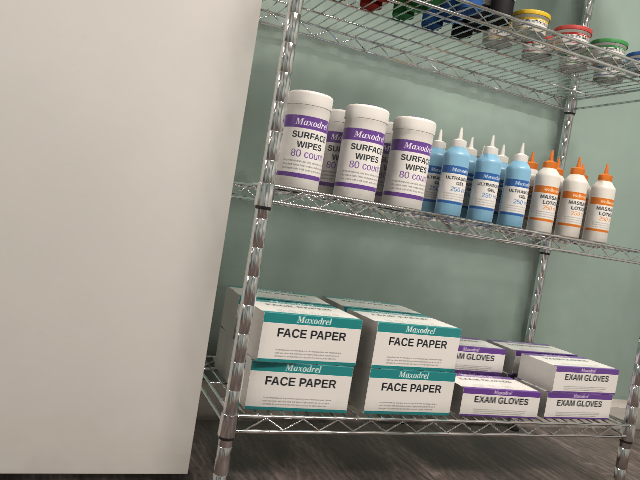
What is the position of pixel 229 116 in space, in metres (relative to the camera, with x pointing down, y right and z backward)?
(-0.223, -0.163, -1.106)

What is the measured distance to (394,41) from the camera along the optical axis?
1.559 meters

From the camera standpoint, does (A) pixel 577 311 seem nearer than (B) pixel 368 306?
No

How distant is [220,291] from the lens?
1.452 m

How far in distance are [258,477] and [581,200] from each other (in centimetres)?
89.1

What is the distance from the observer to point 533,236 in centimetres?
150.8

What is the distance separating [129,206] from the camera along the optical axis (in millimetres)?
1061

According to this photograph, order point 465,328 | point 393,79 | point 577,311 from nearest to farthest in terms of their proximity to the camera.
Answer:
1. point 393,79
2. point 465,328
3. point 577,311

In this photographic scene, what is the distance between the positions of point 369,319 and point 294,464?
35.8 cm

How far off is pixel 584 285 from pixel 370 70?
950 millimetres

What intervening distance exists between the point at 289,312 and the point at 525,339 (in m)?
0.936

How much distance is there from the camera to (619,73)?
1482mm

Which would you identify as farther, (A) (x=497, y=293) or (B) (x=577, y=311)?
(B) (x=577, y=311)

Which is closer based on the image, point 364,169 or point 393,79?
point 364,169

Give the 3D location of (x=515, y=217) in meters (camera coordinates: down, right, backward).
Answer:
(-0.047, 0.406, -1.275)

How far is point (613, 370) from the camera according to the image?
4.677ft

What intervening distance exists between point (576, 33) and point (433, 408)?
0.841m

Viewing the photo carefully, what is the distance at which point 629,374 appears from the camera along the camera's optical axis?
1993 millimetres

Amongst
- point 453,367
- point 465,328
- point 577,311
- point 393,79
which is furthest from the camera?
point 577,311

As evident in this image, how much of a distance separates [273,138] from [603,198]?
786 mm

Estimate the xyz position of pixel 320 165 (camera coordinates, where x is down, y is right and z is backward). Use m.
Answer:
(-0.135, 0.001, -1.115)

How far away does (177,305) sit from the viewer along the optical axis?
1105mm

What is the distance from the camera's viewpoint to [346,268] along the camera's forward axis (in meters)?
1.571
